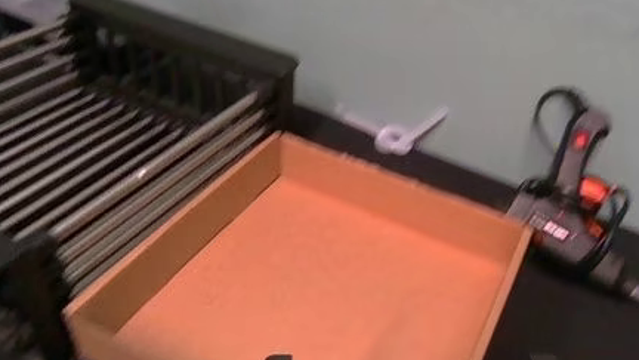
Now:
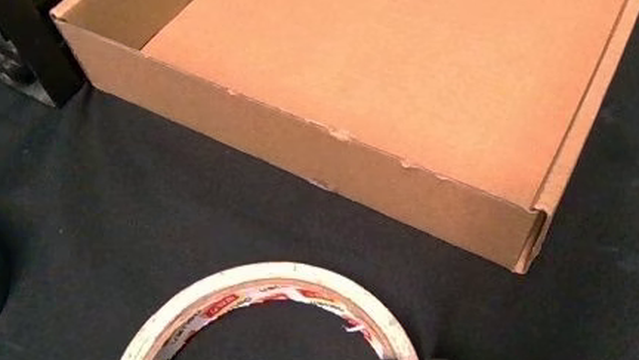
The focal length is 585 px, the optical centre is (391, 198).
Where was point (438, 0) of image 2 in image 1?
[358, 293]
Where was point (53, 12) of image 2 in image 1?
[67, 309]
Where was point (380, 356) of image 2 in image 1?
out of view
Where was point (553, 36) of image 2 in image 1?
[442, 328]
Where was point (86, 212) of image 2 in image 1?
out of view
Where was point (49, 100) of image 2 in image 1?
out of view
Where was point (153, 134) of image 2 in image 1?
out of view
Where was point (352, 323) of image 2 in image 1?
out of view
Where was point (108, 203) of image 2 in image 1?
out of view
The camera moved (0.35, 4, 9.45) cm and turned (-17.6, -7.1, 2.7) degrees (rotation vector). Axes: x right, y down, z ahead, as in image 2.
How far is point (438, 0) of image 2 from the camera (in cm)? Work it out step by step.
Same point in image 1: (358, 293)
Lens distortion: small
Without the rotation = (358, 293) rotated by (17.6, 7.1, -2.7) degrees = (431, 111)
Shift in y = 111 - 0 = 111 px
Pixels from centre = 111 - 198 = -87 px
Depth = (focal length * move down - pixels from centre * move ahead) / shift = (585 * 4 - (-87) * 9.45) / 111 = (2340 - (-822.15)) / 111 = 3162.15 / 111 = 28.5 cm
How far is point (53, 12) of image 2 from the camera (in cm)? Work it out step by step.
Same point in image 1: (67, 309)
Lens distortion: small
Without the rotation = (67, 309) rotated by (17.6, 7.1, -2.7) degrees = (161, 139)
Shift in y = 139 - 12 = 127 px
Pixels from centre = 139 - 198 = -59 px
Depth = (focal length * move down - pixels from centre * move ahead) / shift = (585 * 4 - (-59) * 9.45) / 127 = (2340 - (-557.55)) / 127 = 2897.55 / 127 = 22.8 cm
